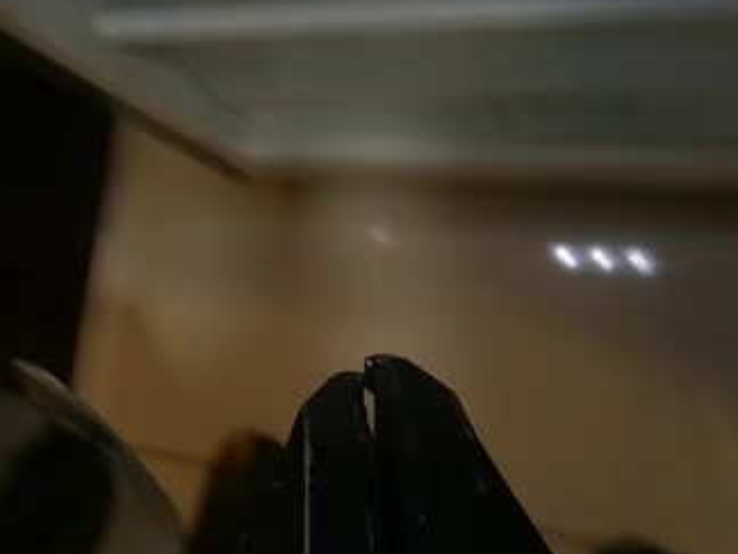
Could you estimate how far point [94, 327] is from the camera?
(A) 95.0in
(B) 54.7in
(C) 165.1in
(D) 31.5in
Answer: (D)
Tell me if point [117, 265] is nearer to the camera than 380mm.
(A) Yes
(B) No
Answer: (B)
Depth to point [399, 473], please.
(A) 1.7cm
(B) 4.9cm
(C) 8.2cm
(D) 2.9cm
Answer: (C)
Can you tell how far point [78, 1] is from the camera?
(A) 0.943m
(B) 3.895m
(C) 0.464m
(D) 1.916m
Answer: (C)
